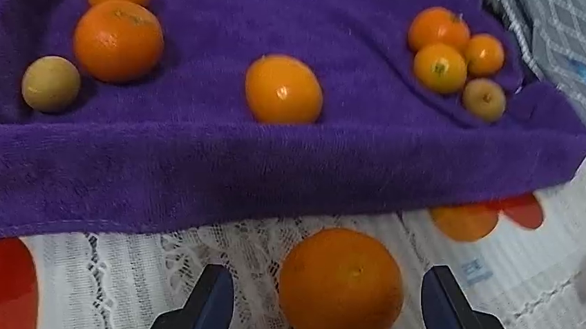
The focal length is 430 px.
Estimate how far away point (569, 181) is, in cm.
24.2
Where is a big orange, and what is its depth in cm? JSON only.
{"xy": [340, 290], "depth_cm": 12.0}
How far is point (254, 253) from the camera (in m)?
0.149
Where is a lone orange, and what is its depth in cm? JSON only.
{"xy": [282, 90], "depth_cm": 17.0}
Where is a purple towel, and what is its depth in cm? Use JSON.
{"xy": [211, 157], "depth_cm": 13.3}
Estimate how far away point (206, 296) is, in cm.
9.7
